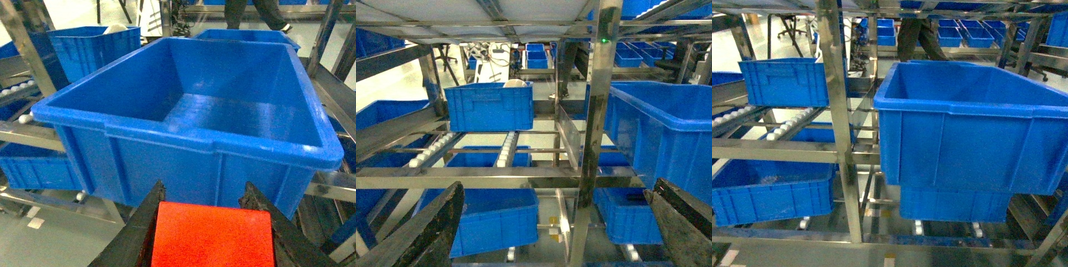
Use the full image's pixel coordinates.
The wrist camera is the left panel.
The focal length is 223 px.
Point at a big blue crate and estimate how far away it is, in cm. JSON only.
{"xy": [189, 106], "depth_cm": 65.5}
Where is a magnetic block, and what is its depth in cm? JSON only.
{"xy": [214, 236], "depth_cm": 6.4}
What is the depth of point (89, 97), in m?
0.357
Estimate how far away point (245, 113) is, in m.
0.616
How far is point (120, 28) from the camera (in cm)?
96.4
